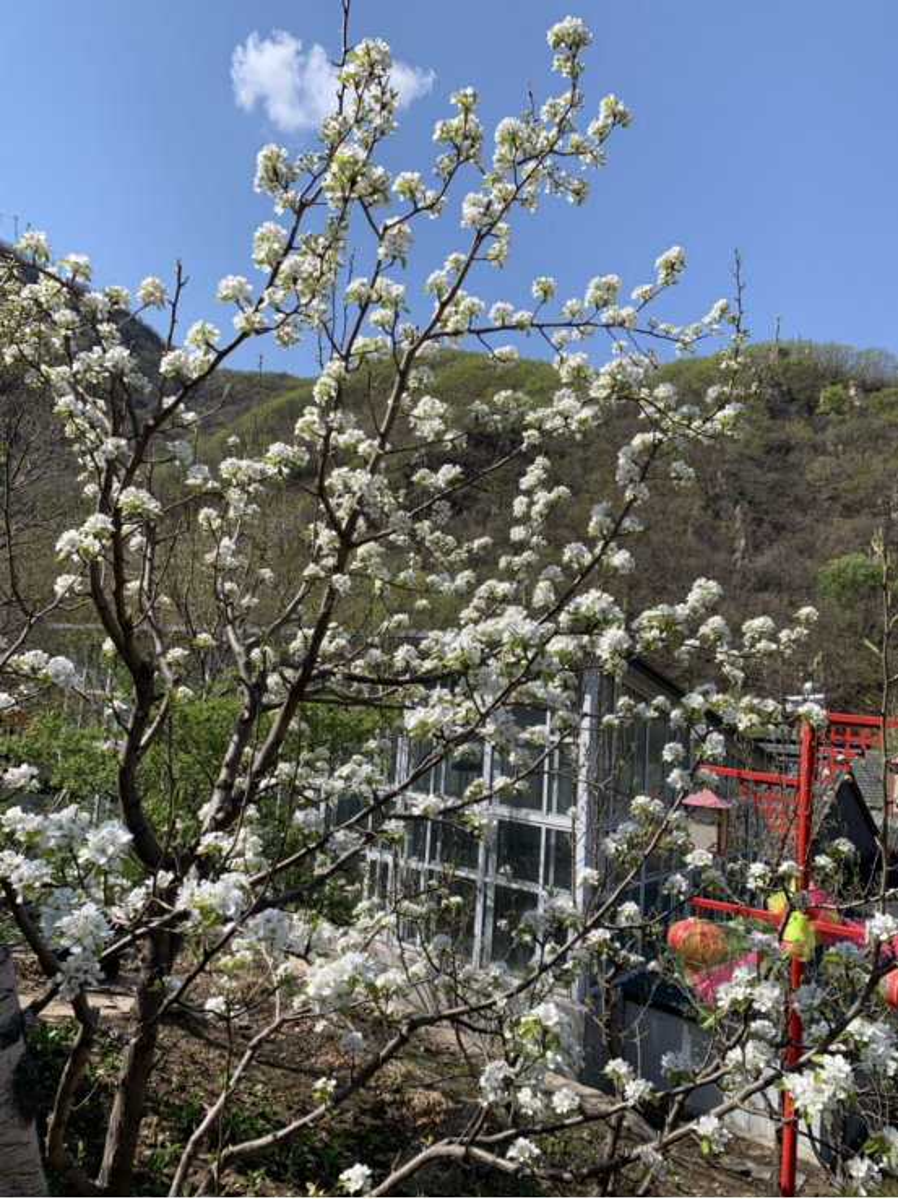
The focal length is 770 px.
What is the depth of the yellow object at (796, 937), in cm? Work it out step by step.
Endpoints: (798, 911), (798, 961)
True size ≈ 17.6 cm
Apparent size = 961 - 911 = 50 px
Distance from the camera = focal length * true size / apparent size = 770 * 17.6 / 50 = 271.0 cm
